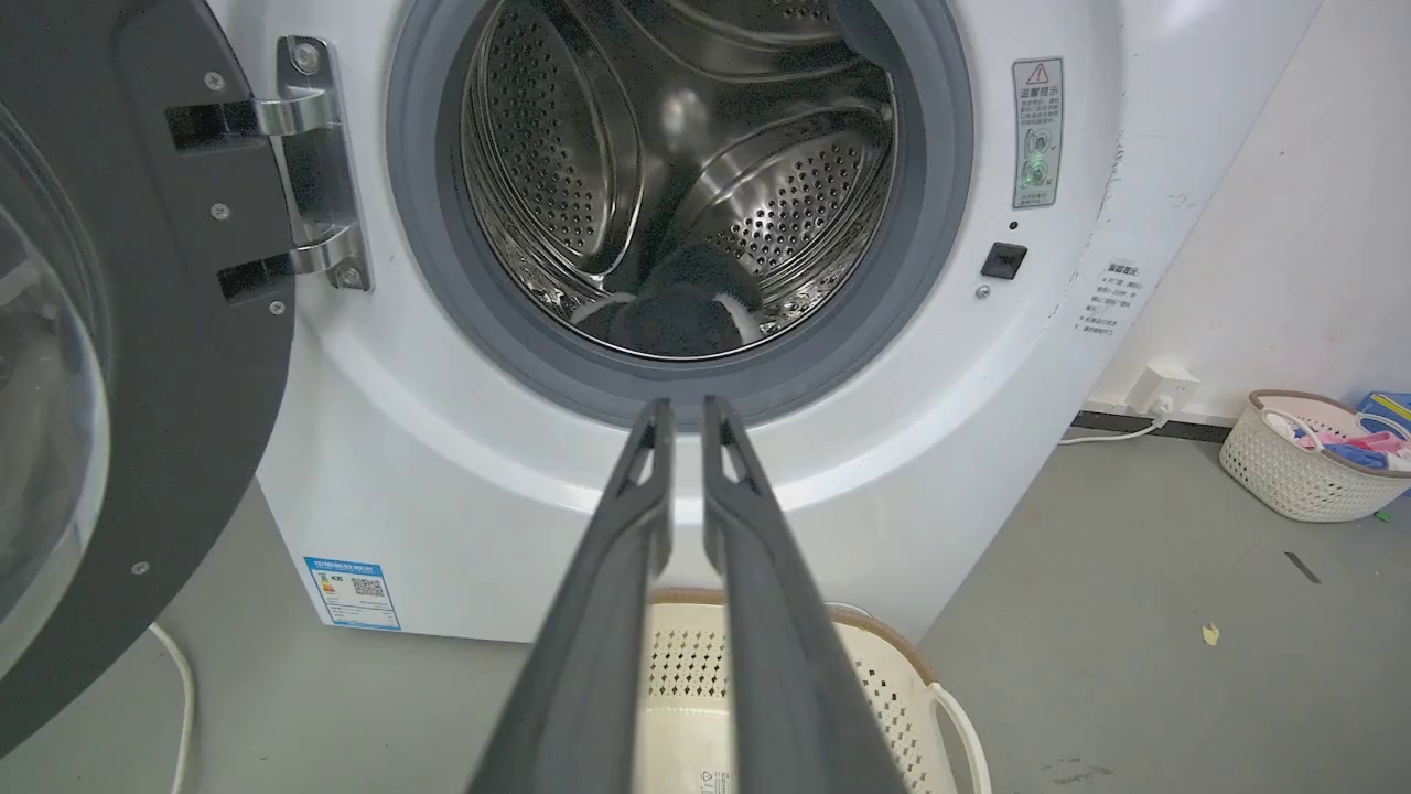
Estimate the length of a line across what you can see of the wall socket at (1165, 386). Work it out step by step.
True size ≈ 10.3 cm
Edge pixels: (1146, 414), (1178, 368)
Apparent size = √((1178 - 1146)² + (414 - 368)²) = 56 px
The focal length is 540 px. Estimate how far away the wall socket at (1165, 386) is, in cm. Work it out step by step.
Distance = focal length × true size / apparent size = 540 × 10.3 / 56 = 99.3 cm
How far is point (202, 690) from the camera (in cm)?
48.6
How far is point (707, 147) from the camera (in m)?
0.66
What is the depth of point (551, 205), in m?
0.69
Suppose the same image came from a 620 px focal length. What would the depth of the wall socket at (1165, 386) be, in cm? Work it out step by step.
Distance = focal length × true size / apparent size = 620 × 10.3 / 56 = 114.0 cm
